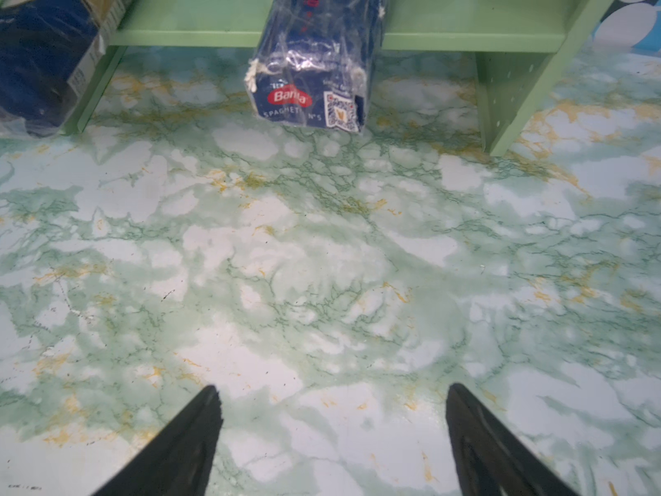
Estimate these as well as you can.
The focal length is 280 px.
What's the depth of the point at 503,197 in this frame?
About 284 millimeters from the camera.
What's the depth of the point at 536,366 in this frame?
About 230 millimeters from the camera.
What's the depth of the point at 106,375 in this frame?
About 233 millimeters from the camera.
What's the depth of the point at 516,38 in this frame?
About 186 millimeters from the camera.
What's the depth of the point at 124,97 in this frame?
About 345 millimeters from the camera.
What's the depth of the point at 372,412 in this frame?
About 220 millimeters from the camera.
